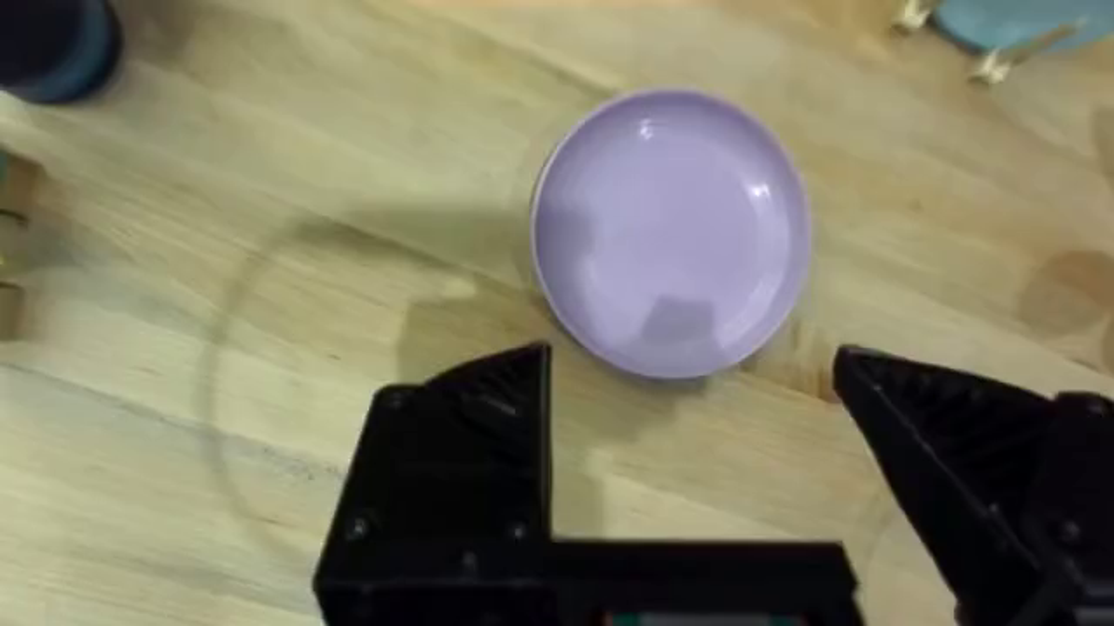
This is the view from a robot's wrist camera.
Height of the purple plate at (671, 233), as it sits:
0.021 m.
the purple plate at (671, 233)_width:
0.173 m.
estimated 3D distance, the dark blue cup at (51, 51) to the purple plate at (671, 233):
0.348 m.
